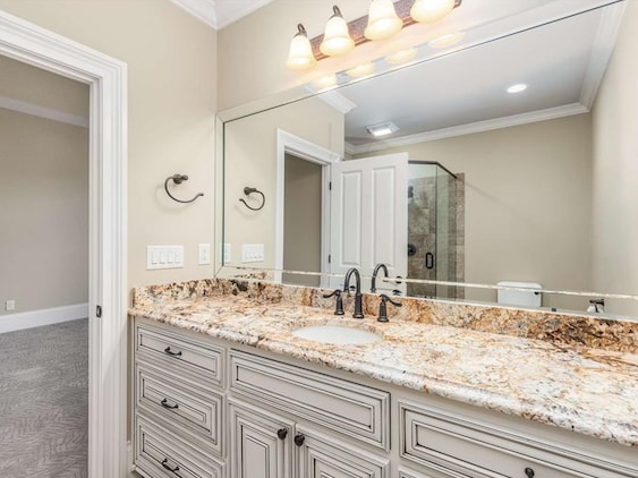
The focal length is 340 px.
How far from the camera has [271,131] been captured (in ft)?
6.46

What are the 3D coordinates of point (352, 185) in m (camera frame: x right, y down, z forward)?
(0.17, -0.27, 1.70)

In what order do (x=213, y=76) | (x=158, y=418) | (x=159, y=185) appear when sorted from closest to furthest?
(x=158, y=418)
(x=159, y=185)
(x=213, y=76)

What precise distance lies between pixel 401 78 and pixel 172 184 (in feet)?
4.21

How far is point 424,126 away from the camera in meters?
1.48

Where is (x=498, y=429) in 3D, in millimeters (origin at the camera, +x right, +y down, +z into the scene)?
(381, 407, 729)

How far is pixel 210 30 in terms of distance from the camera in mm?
2051

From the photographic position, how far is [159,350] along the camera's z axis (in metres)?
1.47

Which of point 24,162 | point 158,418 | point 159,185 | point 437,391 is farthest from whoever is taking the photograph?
point 24,162

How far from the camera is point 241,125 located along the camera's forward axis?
205 centimetres

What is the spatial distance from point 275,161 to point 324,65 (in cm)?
59

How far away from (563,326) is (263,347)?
3.25 ft

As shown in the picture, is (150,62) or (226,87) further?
(226,87)

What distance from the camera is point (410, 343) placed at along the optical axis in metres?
1.09

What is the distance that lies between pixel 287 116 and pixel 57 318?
469 cm

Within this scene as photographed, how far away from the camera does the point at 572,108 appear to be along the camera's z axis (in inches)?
46.4

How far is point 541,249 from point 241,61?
1.82m

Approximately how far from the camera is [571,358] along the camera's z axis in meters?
0.97

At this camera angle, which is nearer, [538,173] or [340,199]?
[538,173]

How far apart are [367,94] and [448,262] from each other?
87 centimetres

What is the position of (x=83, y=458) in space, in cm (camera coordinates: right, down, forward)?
(-130, 120, 181)

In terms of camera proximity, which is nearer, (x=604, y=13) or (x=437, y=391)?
(x=437, y=391)

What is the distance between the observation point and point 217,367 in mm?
1241
